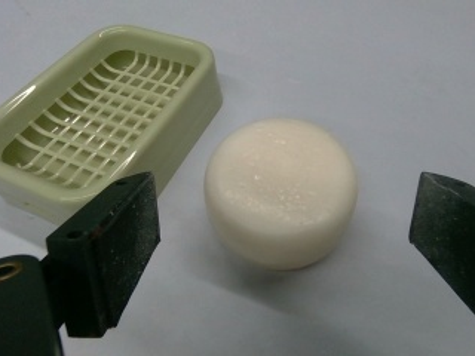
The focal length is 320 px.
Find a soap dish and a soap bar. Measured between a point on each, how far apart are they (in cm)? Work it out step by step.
Soap dish: at (95, 122), depth ≈ 18.0 cm
Soap bar: at (281, 192), depth ≈ 12.7 cm
Difference across the image ≈ 10.6 cm
Depth difference = 18.0 - 12.7 = 5.3 cm
Distance = sqrt(difference across the image^2 + depth difference^2) = sqrt(10.6^2 + 5.3^2) = 11.9 cm
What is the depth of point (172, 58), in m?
0.200
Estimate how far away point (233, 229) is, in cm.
12.3
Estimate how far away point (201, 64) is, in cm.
18.1
